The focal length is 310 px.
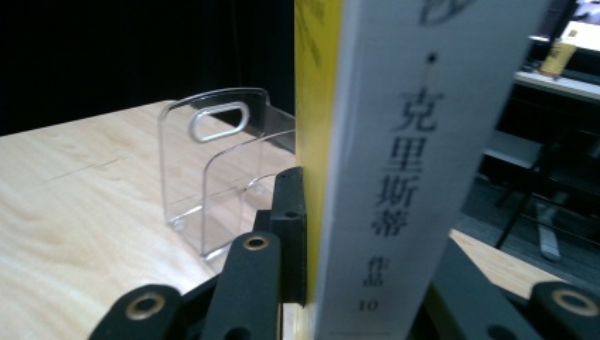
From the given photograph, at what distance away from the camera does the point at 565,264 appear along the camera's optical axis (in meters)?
1.43

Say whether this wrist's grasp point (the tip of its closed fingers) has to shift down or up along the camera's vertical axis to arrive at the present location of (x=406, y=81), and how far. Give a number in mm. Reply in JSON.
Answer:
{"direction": "up", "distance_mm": 17}

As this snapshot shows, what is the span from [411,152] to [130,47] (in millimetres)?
1460

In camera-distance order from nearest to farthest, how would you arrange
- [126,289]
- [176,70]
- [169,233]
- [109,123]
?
[126,289], [169,233], [109,123], [176,70]

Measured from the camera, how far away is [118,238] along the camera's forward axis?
0.33 meters

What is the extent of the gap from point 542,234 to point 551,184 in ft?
1.46

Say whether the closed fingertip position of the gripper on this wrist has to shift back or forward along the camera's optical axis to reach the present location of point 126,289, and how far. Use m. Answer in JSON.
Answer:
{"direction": "forward", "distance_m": 0.170}

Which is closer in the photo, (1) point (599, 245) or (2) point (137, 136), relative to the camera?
(2) point (137, 136)

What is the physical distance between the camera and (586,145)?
1.46 meters

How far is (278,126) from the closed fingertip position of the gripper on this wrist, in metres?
0.28

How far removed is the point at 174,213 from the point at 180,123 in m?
0.11

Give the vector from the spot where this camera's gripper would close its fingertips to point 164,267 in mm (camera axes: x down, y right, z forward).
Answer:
(92, -145, 197)

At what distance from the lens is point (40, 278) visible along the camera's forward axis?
0.28 m

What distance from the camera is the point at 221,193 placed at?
1.014ft

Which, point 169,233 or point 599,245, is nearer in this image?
point 169,233

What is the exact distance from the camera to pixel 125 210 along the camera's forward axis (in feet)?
1.21

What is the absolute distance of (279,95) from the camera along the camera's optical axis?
160.1 cm

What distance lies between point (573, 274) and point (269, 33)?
5.841ft

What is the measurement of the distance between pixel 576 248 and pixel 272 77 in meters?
1.76

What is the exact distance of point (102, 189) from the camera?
39.3 cm

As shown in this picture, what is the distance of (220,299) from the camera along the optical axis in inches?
2.19

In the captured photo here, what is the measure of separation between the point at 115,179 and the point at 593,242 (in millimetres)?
2112

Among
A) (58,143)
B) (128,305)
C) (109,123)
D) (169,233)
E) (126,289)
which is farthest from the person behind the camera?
(109,123)

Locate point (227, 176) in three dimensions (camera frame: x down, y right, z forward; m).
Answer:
(0.007, -0.073, 0.310)

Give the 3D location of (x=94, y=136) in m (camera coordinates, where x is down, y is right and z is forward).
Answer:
(-0.054, -0.333, 0.496)

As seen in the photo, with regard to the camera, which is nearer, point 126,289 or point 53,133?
point 126,289

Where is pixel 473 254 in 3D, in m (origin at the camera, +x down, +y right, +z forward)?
(0.111, 0.228, 0.400)
